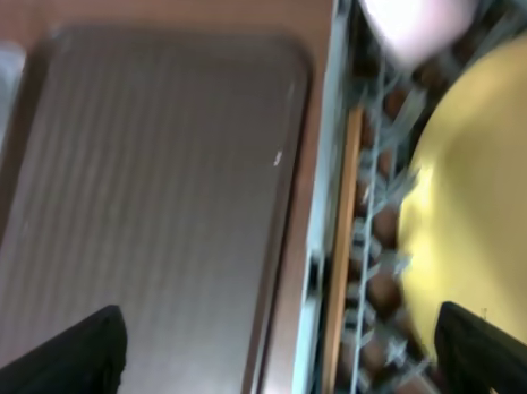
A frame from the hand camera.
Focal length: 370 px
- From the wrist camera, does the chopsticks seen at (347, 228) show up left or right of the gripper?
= right
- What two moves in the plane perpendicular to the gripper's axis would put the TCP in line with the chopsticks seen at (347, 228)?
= 5.9 cm right, 7.2 cm down
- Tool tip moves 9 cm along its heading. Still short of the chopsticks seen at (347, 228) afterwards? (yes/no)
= Yes
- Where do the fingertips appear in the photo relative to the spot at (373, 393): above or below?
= Above
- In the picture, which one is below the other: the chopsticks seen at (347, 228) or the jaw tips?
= The jaw tips
